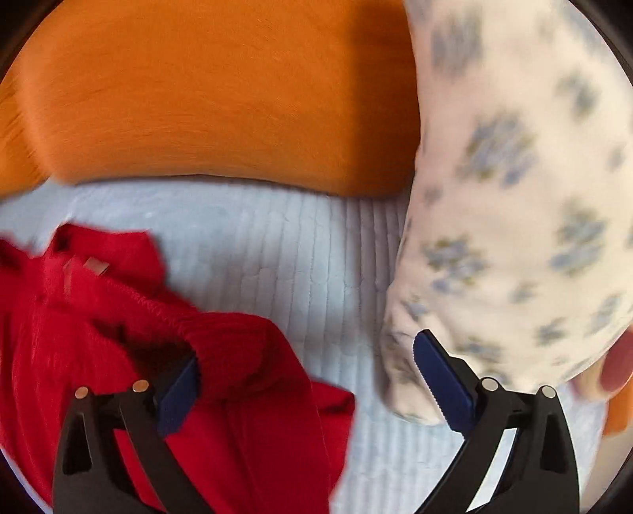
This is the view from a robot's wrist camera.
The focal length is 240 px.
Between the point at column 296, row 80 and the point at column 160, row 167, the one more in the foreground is the point at column 296, row 80.
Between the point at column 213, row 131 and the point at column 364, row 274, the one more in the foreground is the point at column 213, row 131.
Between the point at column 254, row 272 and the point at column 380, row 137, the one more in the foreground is the point at column 380, row 137.
